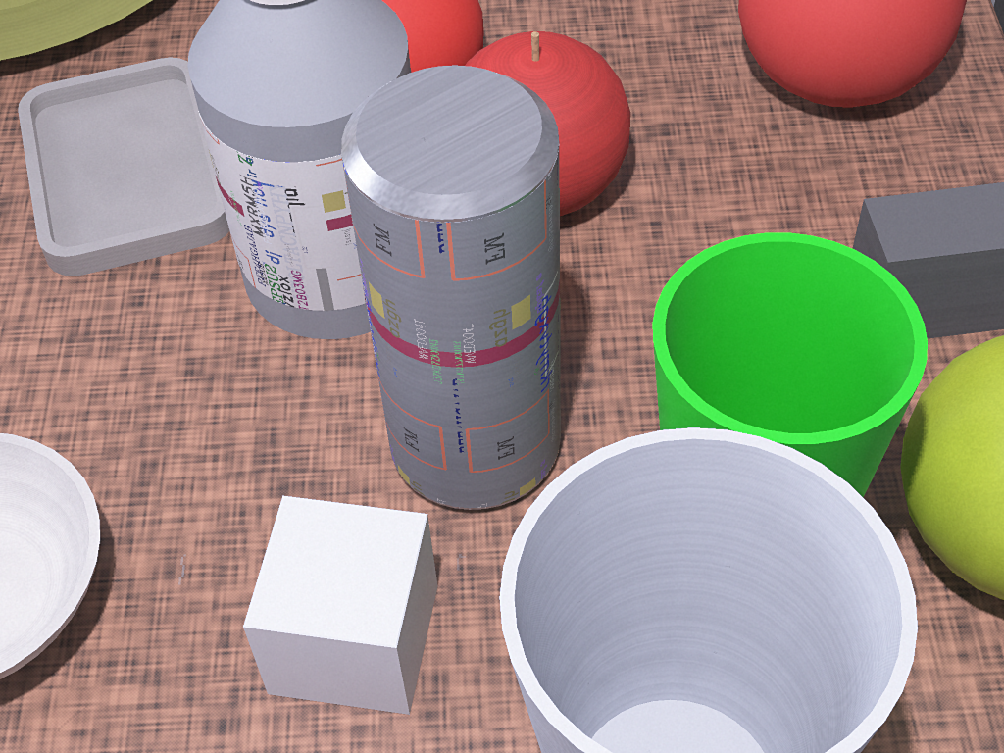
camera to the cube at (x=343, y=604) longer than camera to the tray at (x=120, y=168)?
No
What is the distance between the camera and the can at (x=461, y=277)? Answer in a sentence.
Looking through the camera, the can at (x=461, y=277) is about 36.2 centimeters away.
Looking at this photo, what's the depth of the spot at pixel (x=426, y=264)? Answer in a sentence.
The camera depth at the spot at pixel (x=426, y=264) is 35.9 centimeters.
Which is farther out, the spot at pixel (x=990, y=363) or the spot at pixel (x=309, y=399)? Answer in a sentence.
Given the spot at pixel (x=990, y=363) and the spot at pixel (x=309, y=399), the farther one from the lens is the spot at pixel (x=309, y=399).
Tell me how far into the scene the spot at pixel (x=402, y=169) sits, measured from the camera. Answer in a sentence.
The range from the camera to the spot at pixel (x=402, y=169) is 35.0 centimeters.
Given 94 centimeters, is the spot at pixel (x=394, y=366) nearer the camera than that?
Yes
